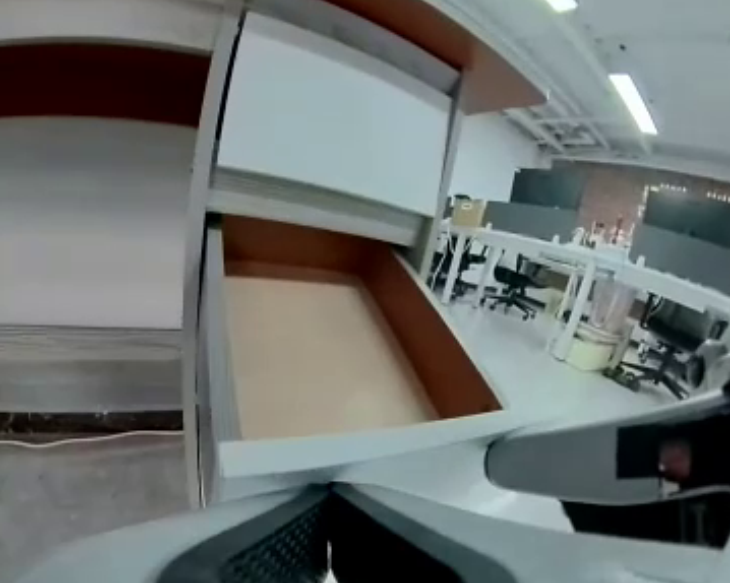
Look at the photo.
The spot at 507,177 is how far from the camera in meters? Leave out the unit. 4.502
Between the spot at 413,104 and the closed white drawer at 328,114, what's closest to the camera? closed white drawer at 328,114
Tell me the distance from the viewpoint to the spot at 310,535. Answer in meters. Leave out the unit. 0.079
